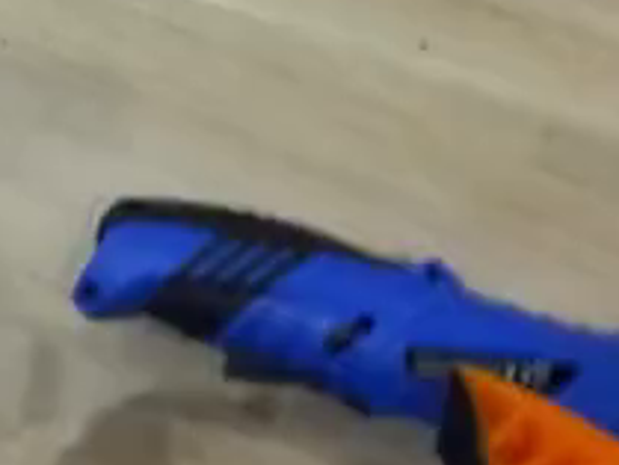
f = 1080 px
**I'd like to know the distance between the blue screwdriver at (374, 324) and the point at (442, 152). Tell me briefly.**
Roughly 4.0in.

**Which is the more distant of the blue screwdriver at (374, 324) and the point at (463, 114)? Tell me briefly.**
The point at (463, 114) is deeper.

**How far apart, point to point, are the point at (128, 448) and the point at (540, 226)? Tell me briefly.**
Approximately 6.4in.

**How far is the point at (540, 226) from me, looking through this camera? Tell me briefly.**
15.5in.

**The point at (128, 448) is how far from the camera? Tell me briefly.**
Maybe 14.5in.

